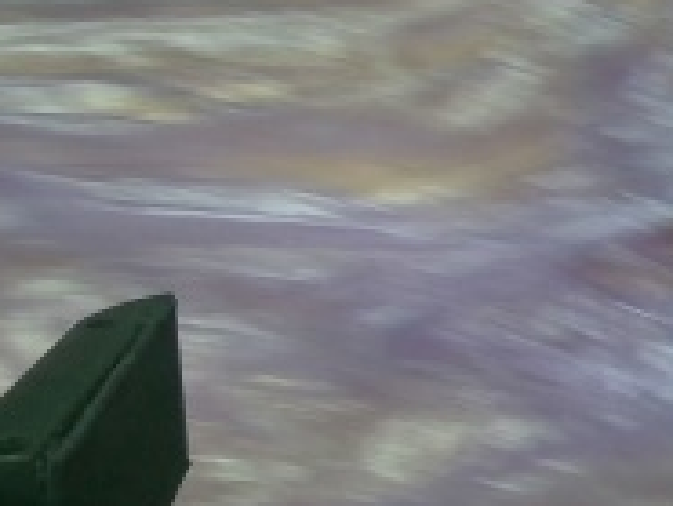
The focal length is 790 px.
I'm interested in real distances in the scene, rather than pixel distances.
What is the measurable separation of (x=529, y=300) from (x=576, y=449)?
0.033 meters

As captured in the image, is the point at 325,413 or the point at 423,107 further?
the point at 423,107

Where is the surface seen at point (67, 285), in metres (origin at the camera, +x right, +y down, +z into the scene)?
(-0.050, 0.006, 0.152)

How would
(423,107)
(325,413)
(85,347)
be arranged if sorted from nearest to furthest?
1. (85,347)
2. (325,413)
3. (423,107)

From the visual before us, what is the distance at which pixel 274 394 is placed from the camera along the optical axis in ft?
0.462

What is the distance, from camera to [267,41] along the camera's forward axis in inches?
8.02

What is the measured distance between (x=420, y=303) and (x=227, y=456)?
49mm

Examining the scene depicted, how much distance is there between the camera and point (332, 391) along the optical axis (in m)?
0.142

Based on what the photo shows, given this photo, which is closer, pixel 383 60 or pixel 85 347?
pixel 85 347

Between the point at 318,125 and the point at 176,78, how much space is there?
1.43 inches

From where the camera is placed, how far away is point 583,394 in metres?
0.149

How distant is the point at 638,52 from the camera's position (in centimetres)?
21.4

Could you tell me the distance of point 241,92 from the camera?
191mm

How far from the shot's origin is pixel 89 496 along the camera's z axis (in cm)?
7.2

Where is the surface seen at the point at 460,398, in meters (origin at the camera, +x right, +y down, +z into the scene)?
(0.023, 0.027, 0.145)

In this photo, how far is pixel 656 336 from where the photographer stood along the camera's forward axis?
0.158 metres

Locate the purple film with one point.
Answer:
[438, 314]

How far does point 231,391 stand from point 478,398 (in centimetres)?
4.5
